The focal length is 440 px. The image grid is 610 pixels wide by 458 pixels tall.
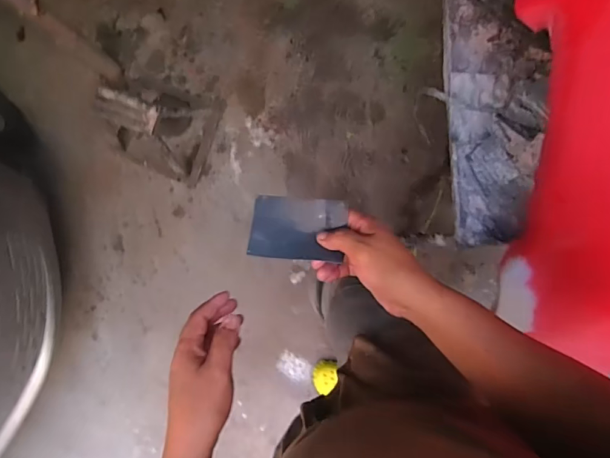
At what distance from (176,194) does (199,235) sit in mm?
157

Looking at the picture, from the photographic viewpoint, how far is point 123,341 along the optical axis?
1.494m

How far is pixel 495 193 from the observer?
2.319ft

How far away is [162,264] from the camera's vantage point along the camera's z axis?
1.507 meters

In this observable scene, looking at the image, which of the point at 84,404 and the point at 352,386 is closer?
the point at 352,386

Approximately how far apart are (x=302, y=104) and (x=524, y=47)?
2.722 feet

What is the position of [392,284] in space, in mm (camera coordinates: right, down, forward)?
(84, 53, 424)

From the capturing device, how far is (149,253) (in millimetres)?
1503

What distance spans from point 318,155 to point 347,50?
0.351 m

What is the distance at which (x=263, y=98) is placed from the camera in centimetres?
145.8

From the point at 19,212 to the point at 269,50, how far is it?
2.903 feet

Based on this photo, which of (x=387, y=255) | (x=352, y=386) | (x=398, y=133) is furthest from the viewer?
(x=398, y=133)

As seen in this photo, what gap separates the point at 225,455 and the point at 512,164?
1266 mm

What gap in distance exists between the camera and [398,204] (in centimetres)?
143.6

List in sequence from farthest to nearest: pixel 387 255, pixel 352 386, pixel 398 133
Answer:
1. pixel 398 133
2. pixel 352 386
3. pixel 387 255

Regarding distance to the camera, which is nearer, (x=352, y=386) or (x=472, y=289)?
(x=352, y=386)

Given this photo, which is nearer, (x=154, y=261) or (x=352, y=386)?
(x=352, y=386)

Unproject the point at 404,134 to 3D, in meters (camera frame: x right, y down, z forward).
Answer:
(0.320, -0.303, 1.418)

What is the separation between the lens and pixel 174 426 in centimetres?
39.9

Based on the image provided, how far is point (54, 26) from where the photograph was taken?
45.68 inches

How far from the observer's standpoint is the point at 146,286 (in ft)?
4.942

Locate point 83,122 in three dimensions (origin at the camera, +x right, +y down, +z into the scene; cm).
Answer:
(-76.7, -37.0, 152.8)

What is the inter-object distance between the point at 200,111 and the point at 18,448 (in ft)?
4.117
